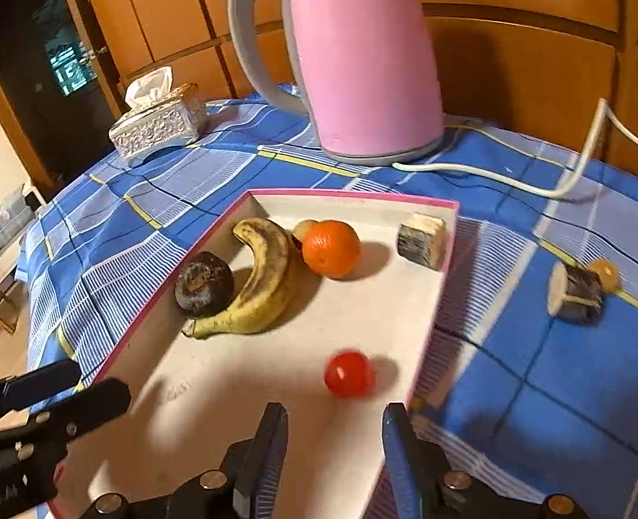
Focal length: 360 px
Relative to pixel (179, 482), how far back does pixel (598, 127) sit? -> 61 millimeters
Pixel (319, 323) and pixel (94, 57): how much farther off is the second one? -> 1191 millimeters
Report the depth value at pixel (411, 111). -> 315 millimeters
